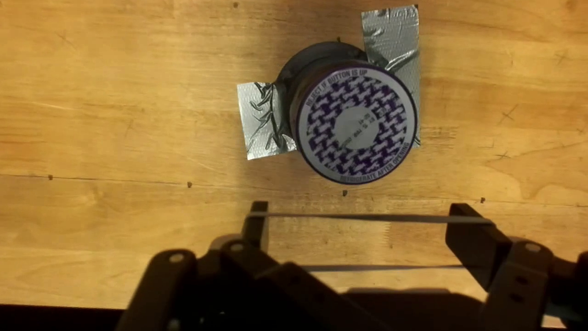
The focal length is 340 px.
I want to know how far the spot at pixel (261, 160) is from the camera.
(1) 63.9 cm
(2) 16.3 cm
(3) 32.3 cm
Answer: 3
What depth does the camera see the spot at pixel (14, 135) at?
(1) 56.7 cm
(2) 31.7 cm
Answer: 2
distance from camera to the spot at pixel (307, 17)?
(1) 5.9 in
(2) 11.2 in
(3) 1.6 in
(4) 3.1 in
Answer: 2
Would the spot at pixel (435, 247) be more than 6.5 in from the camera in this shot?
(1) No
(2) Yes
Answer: 2
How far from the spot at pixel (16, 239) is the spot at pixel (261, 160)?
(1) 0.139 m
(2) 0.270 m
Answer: 2
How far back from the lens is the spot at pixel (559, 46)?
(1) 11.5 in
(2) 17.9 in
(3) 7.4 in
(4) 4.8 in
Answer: 1
